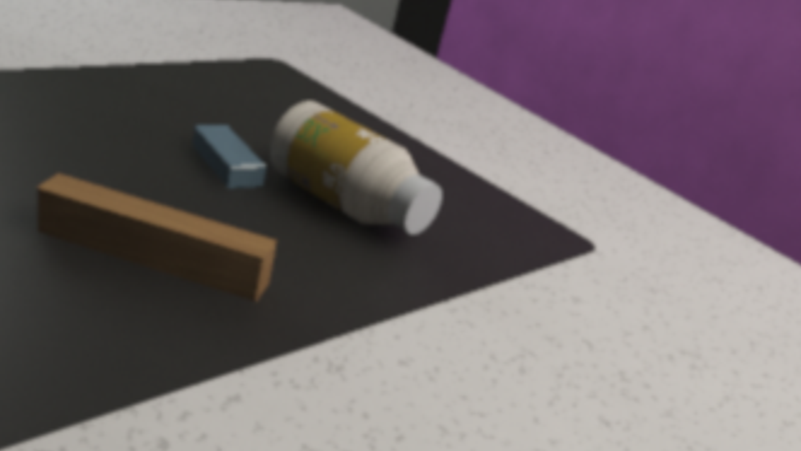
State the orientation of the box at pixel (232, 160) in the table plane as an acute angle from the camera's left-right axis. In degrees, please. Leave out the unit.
57
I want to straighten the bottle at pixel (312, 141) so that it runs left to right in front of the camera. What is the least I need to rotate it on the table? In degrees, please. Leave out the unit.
40
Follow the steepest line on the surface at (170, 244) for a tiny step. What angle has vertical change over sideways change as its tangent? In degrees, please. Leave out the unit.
89
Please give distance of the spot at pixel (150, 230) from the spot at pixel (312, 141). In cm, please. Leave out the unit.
12
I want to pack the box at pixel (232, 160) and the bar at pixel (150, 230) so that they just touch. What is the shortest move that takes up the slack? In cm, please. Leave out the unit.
8
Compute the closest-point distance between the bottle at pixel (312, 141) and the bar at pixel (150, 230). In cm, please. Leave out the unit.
8
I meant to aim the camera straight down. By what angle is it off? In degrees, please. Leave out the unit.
64
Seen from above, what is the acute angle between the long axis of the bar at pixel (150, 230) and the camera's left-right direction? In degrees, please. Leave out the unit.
11
